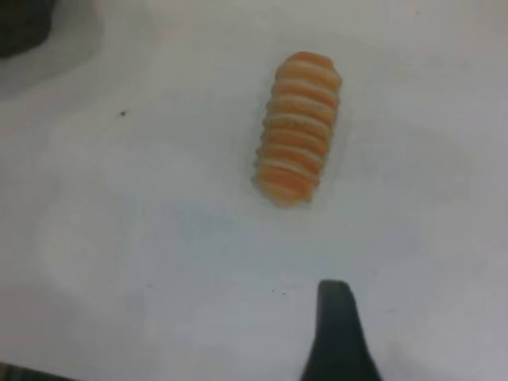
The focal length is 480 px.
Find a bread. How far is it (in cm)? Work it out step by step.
Location: (302, 107)
Edge pixels: (264, 121), (331, 137)
Span in pixels = sqrt((331 - 264)**2 + (137 - 121)**2) = 69 px
Physical span ~ 6.2 cm
Depth = focal length * physical span / span in pixels = 480 * 6.2 / 69 = 43.1 cm
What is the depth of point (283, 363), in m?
0.398
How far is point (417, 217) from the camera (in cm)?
43.3
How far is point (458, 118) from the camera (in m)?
0.463
